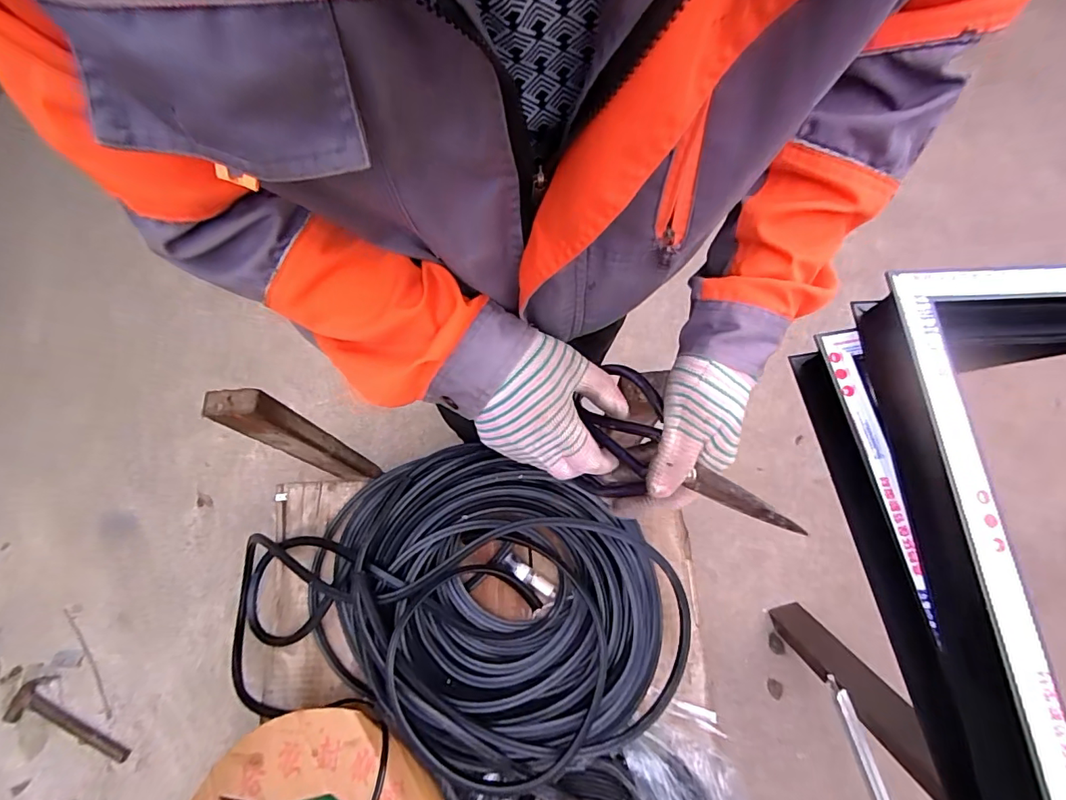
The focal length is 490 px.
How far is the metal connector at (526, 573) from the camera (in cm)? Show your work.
Edges: (503, 558), (555, 595)
Actual size ≈ 13.1 cm
Apparent size = √((555 - 503)² + (595 - 558)²) = 64 px
Distance from the camera = focal length × actual size / apparent size = 490 × 13.1 / 64 = 100.3 cm
